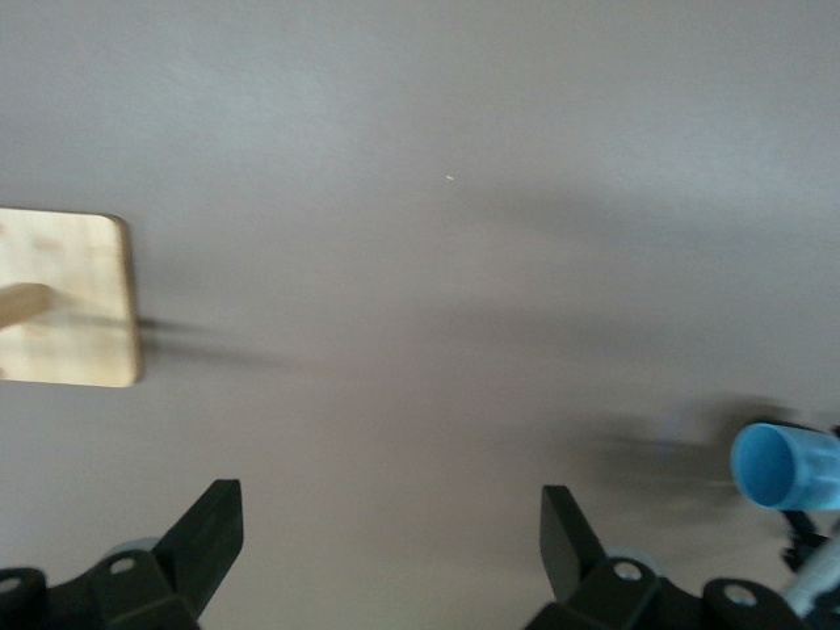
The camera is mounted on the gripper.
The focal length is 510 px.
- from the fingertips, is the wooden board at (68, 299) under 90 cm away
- yep
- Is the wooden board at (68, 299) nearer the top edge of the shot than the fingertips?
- yep
